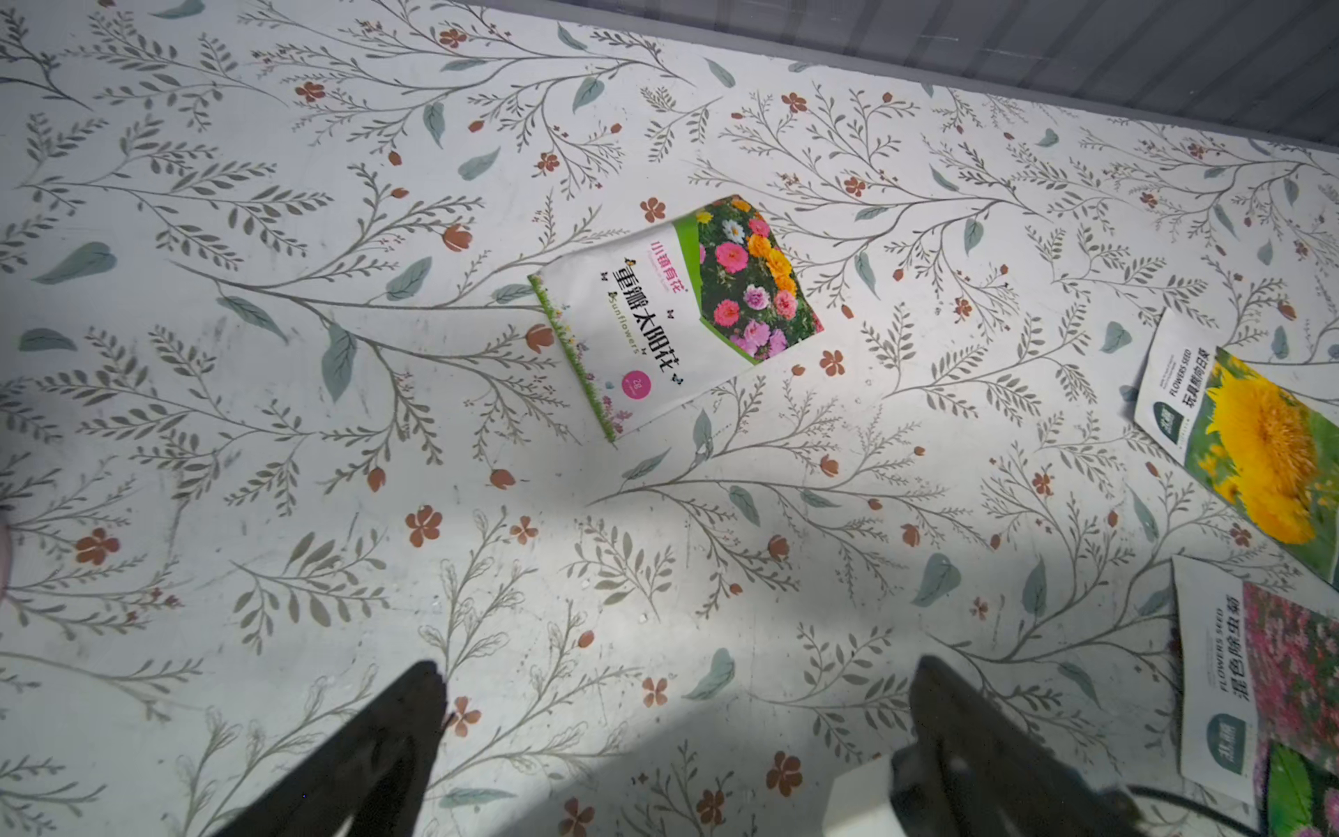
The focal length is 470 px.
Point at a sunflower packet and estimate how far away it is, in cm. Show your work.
Pixel: (671, 306)
Edge pixels: (568, 358), (783, 252)
Apparent size = sqrt((783 - 568)^2 + (358 - 252)^2) = 240 px
Real size ≈ 14.8 cm
Distance from the camera = focal length * real size / apparent size = 470 * 14.8 / 240 = 29.0 cm
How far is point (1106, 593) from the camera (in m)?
0.266
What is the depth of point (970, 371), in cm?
29.7
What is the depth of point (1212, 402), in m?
0.320
